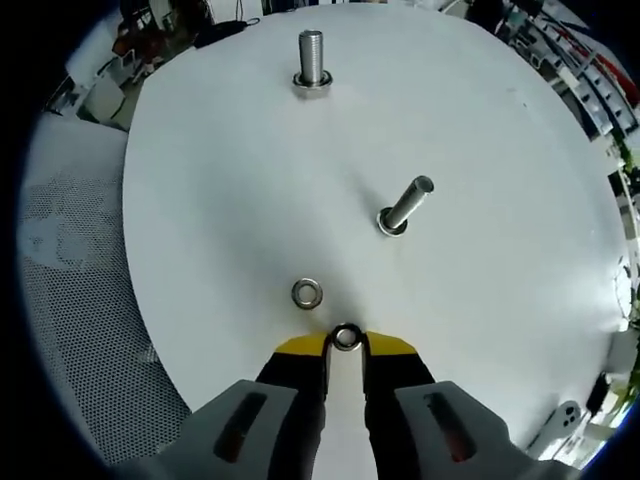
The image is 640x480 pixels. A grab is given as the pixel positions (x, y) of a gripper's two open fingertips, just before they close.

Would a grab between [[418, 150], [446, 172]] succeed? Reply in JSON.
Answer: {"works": false, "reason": "misses"}

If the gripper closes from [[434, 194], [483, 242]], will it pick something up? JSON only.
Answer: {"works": false, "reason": "misses"}

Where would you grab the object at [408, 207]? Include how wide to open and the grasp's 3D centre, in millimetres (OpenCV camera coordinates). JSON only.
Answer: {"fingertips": [[382, 187], [423, 227]], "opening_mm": 32, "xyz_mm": [38, -18, 111]}

